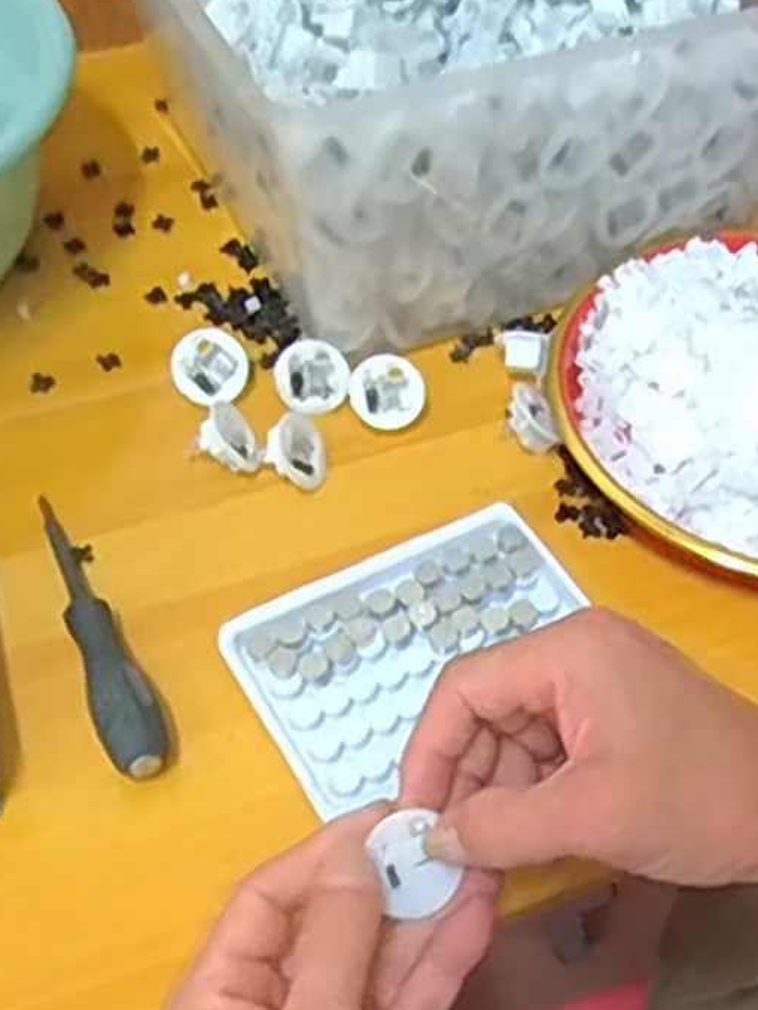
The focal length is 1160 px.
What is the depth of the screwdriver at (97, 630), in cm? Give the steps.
Edges: (38, 502), (170, 767)
Physical size parallel to the image plane ≈ 11.3 cm
Size in the image = √((170 − 38)² + (767 − 502)²) = 296 px
Distance from the camera = focal length × physical size / size in the image = 1160 × 11.3 / 296 = 44.3 cm
